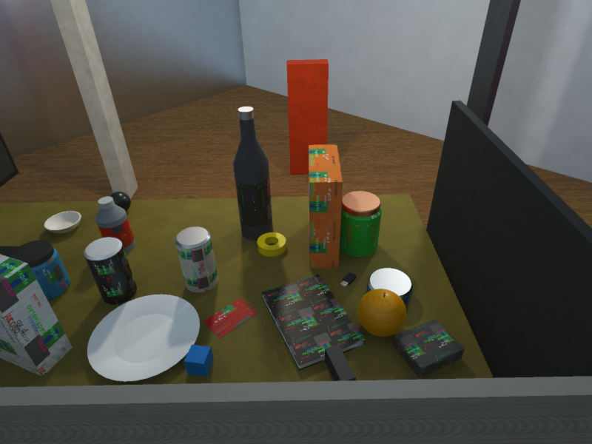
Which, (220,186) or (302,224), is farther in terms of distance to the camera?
(220,186)

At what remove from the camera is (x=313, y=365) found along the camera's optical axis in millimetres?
671

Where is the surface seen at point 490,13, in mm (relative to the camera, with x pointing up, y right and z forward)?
(916, 857, 1786)

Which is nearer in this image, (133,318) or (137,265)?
(133,318)

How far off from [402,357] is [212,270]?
38.5 centimetres

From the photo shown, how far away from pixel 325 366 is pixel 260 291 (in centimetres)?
21.3

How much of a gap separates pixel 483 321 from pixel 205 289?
0.567 meters

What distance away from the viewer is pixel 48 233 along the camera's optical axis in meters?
0.991

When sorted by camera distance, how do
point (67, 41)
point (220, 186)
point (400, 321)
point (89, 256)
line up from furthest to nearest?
point (220, 186)
point (67, 41)
point (89, 256)
point (400, 321)

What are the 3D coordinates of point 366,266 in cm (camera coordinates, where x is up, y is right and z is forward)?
(-9.4, 15.1, 86.8)

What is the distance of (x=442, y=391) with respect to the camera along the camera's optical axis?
1.295ft

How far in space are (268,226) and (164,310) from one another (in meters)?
0.299

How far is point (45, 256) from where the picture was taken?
76.4 centimetres

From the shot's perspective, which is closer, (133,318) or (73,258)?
(133,318)

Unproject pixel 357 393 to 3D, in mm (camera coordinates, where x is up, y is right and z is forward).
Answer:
(-167, 59, 395)

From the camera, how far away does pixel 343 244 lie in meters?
0.886

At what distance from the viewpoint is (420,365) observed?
636 mm

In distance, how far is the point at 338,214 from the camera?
788 millimetres

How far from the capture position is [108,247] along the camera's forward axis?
74.2 centimetres

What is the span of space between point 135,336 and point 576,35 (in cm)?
261.4

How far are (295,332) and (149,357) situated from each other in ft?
0.819

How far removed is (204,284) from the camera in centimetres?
79.8

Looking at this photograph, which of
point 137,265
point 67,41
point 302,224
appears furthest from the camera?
point 67,41
